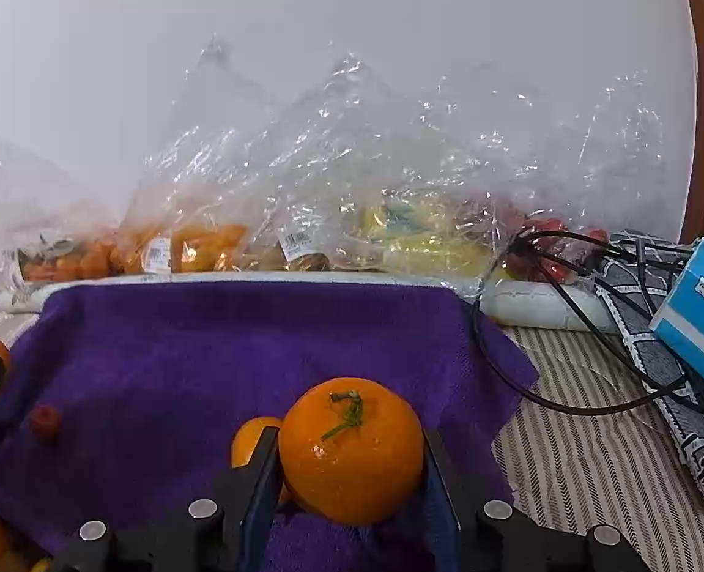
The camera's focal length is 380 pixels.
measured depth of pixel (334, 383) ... 4 inches
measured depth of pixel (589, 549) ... 2 inches
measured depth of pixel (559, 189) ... 11 inches
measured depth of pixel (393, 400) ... 4 inches
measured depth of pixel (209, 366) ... 9 inches
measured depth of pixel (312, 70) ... 14 inches
